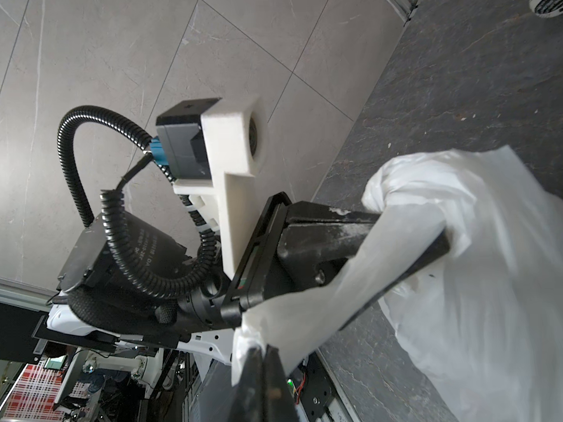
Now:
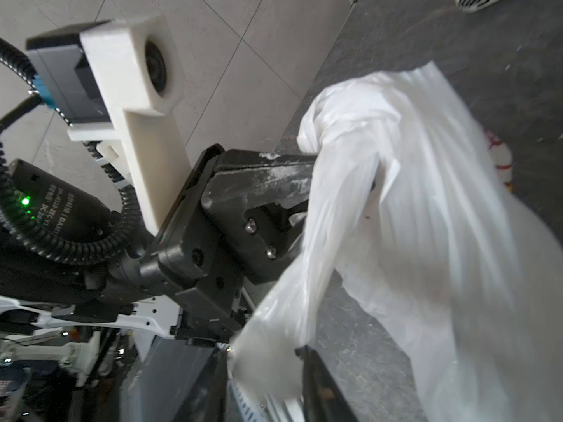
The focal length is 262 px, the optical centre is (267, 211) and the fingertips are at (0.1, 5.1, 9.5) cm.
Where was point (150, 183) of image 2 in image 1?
[233, 233]
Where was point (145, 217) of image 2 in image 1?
[225, 261]
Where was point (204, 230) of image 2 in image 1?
[279, 278]
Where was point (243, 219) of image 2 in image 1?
[315, 271]
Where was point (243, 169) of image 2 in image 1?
[315, 223]
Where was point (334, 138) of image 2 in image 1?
[400, 201]
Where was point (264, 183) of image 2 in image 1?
[338, 239]
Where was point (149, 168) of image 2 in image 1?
[234, 219]
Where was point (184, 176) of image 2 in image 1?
[254, 223]
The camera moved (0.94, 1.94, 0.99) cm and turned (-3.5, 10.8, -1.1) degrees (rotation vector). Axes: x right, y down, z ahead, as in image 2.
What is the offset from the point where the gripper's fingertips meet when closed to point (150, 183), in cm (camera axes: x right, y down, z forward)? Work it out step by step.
In image 1: (233, 233)
Lens distortion: small, but non-square pixels can throw off triangulation
Depth ≈ 12.6 cm
Right of the camera = (x - centre x) · depth / focal length = (150 - 267) · 12.6 / 262 = -5.6 cm
Down from the camera = (y - centre y) · depth / focal length = (183 - 211) · 12.6 / 262 = -1.3 cm
Offset = (right, down, depth) - fingertips = (-5.6, -1.3, 12.6) - (0.1, 5.1, 9.5) = (-5.7, -6.4, 3.1) cm
If I closed now, would that point be between the fingertips? no
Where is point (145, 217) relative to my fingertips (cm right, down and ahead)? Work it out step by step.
In image 1: (225, 261)
Lens distortion: small, but non-square pixels can throw off triangulation
Depth ≈ 13.2 cm
Right of the camera = (x - centre x) · depth / focal length = (145 - 267) · 13.2 / 262 = -6.1 cm
Down from the camera = (y - centre y) · depth / focal length = (217 - 211) · 13.2 / 262 = 0.3 cm
Offset = (right, down, depth) - fingertips = (-6.1, 0.3, 13.2) - (0.1, 5.1, 9.5) = (-6.2, -4.8, 3.7) cm
If I closed now, would that point be between the fingertips? no
